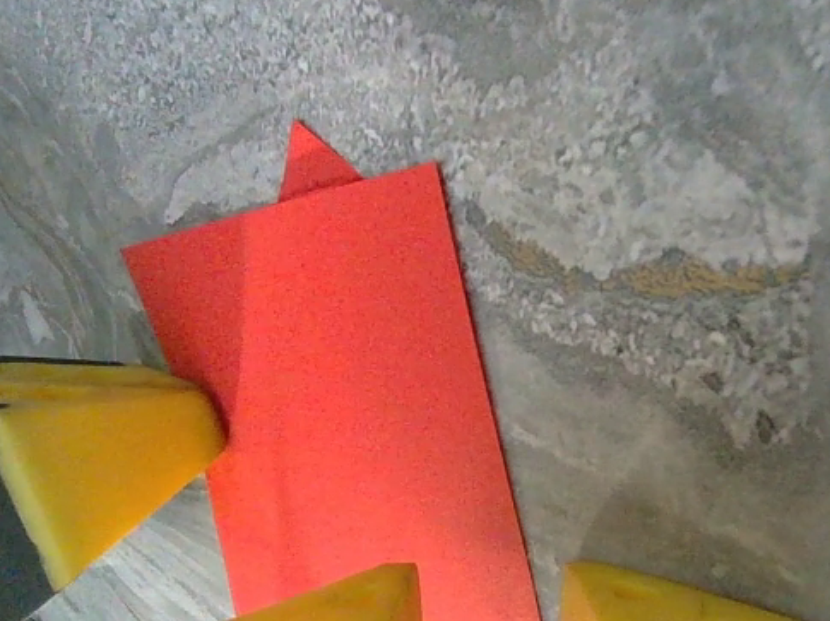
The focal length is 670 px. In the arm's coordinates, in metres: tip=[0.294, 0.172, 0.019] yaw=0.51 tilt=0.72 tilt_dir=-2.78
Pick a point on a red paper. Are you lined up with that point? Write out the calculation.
Red paper: at (312, 310)
Where the gripper would land if lowered vertically: (524, 567)
Error right in the image ≈ -0.041 m
Error up in the image ≈ 0.032 m
Image right, in the arm's axes = (cos(yaw), sin(yaw)) = (cos(0.51), sin(0.51)) = (0.873, 0.488)
Image up, in the arm's axes = (-sin(yaw), cos(yaw)) = (-0.488, 0.873)
Move = error right × image right + error up × image up = -0.041 × (0.873, 0.488) + 0.032 × (-0.488, 0.873) = (-0.051, 0.008) m
New position = tip + move = (0.294, 0.172) + (-0.051, 0.008) = (0.243, 0.180) m
Distance to move = √((-0.051)² + 0.008²) = 0.052 m
Lined up (within 0.02 m)? 0.052 ≥ 0.02, so no
